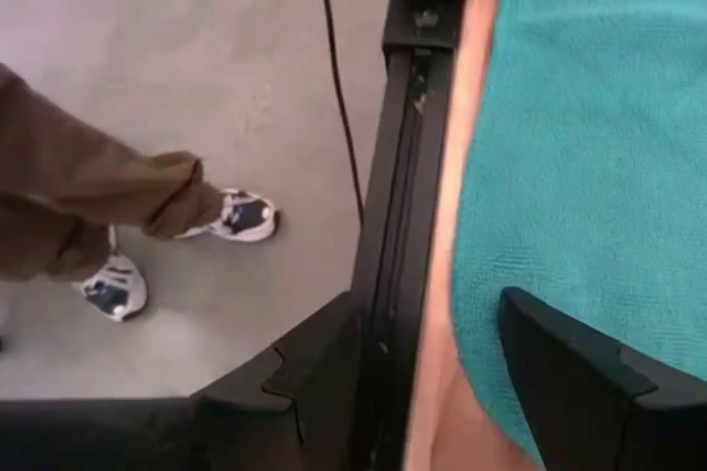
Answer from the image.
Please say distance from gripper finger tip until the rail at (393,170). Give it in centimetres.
Approx. 4 centimetres
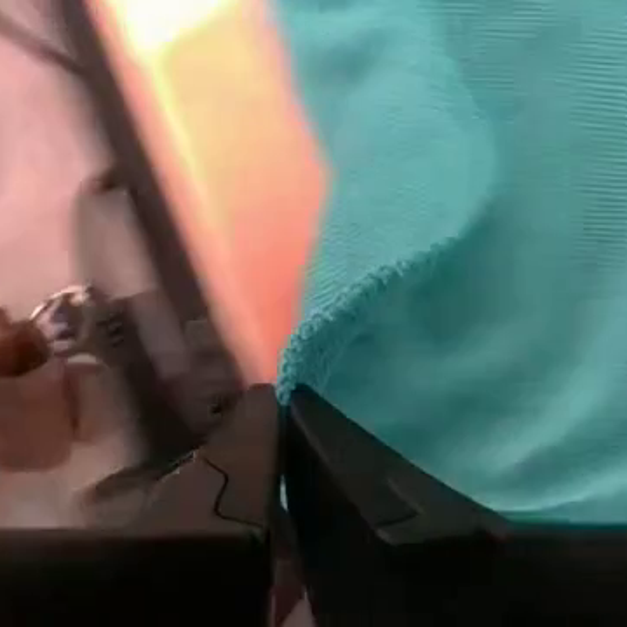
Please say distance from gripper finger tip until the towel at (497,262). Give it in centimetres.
Approx. 6 centimetres
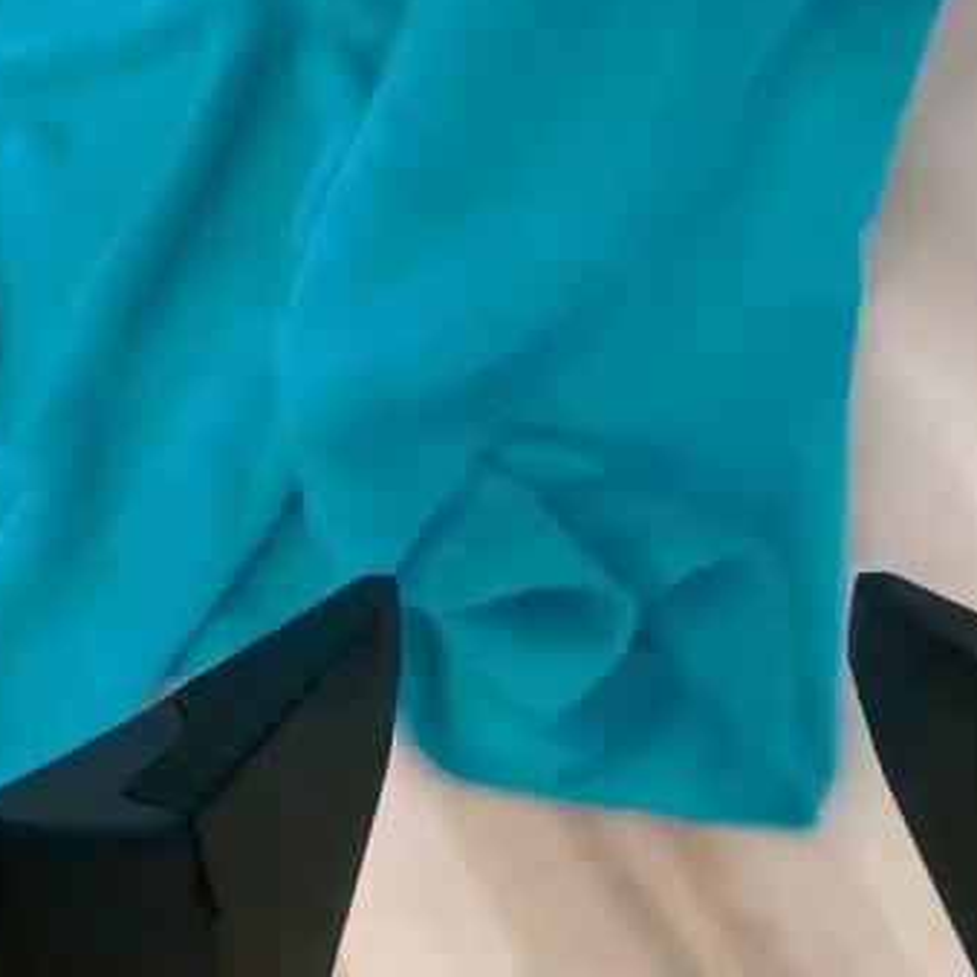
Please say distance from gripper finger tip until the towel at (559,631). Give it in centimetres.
Approx. 15 centimetres
